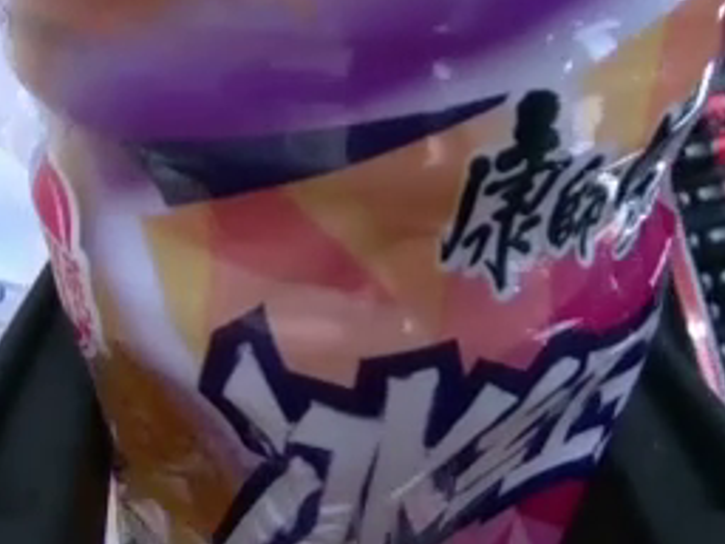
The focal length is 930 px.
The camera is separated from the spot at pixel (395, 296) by 6.8 centimetres.
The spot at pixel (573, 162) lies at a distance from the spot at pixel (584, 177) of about 0.2 centimetres.
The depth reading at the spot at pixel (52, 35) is 6.1 centimetres.
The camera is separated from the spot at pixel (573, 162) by 6.6 centimetres.
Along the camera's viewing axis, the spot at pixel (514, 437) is 8.0 centimetres out.
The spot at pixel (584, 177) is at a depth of 6.7 centimetres.
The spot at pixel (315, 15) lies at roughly 5.7 centimetres from the camera.
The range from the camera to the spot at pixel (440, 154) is 6.3 centimetres.
